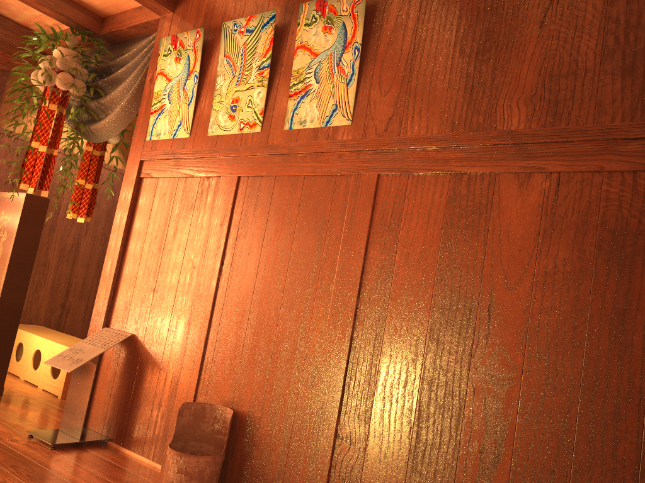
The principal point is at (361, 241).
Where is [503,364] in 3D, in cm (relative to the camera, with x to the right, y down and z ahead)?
(46, 40, 180)

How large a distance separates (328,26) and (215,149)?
0.83 meters

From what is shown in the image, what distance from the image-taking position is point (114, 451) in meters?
2.72

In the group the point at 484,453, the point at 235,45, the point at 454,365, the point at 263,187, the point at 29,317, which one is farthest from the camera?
the point at 29,317

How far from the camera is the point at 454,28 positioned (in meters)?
2.14

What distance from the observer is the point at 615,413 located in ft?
5.23

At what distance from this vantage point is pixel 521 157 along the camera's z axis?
1898mm

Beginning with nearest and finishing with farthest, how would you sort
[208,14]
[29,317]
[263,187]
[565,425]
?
[565,425], [263,187], [208,14], [29,317]

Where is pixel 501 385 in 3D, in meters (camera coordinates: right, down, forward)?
(0.45, 0.46, 1.79)

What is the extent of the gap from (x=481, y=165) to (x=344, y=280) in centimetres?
69

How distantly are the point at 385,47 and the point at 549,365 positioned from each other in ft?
4.64

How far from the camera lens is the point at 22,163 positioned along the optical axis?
3559 mm

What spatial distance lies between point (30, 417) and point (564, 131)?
3085 millimetres

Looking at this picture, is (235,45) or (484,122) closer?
(484,122)

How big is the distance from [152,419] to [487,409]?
169cm

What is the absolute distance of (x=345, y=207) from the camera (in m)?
2.29

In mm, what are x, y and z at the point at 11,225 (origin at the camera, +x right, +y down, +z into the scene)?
(-2138, -98, 3403)

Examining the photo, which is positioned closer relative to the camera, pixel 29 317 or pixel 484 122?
pixel 484 122

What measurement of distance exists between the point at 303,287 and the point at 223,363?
54cm

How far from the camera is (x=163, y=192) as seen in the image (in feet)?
9.87

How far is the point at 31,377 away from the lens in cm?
393

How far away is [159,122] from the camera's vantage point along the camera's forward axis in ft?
10.2

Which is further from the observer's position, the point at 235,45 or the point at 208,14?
the point at 208,14
